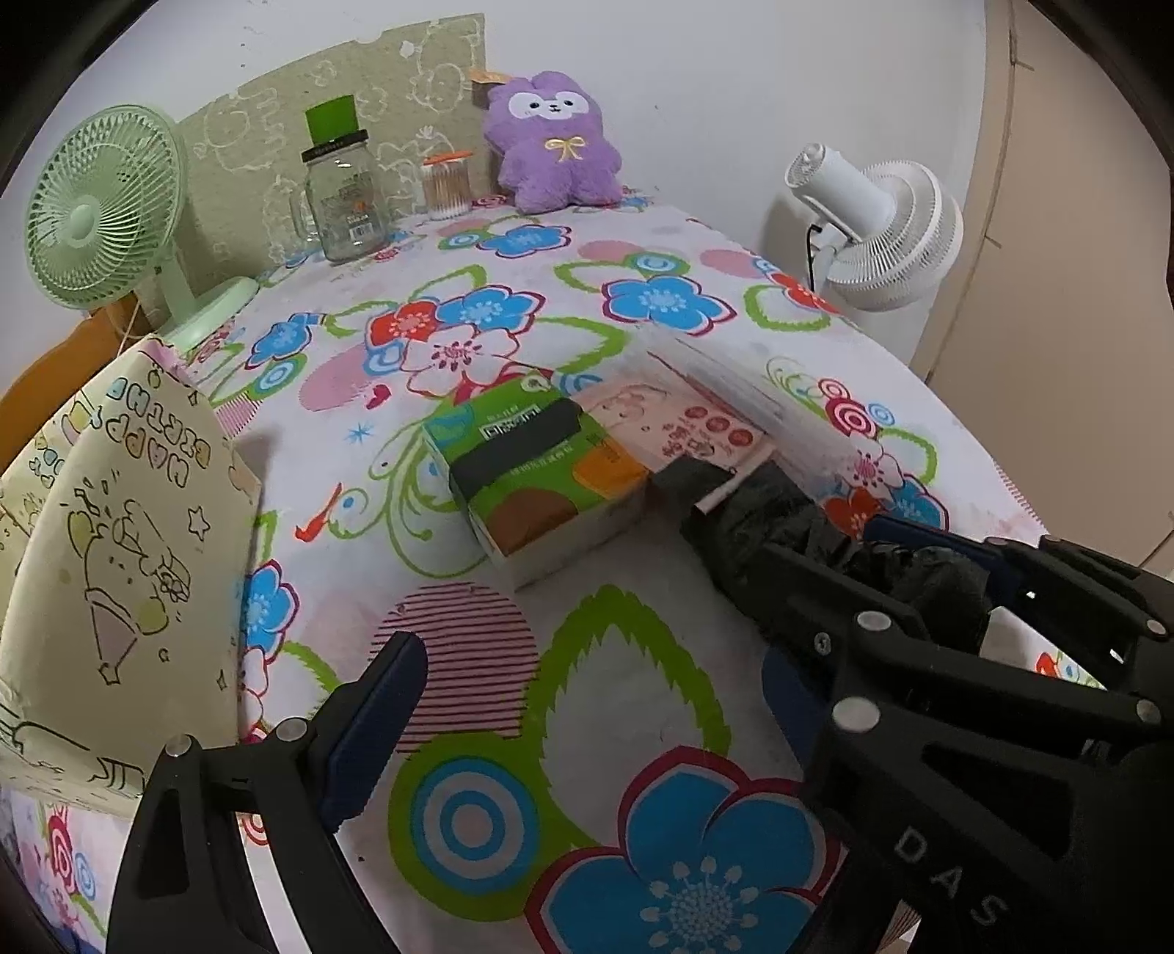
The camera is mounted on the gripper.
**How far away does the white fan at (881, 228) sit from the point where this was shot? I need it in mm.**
approx. 460 millimetres

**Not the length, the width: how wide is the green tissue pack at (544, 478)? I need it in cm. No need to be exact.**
approx. 5 centimetres

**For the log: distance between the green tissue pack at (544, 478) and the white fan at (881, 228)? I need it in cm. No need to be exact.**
approx. 68 centimetres

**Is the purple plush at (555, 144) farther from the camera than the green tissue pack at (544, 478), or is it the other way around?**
the purple plush

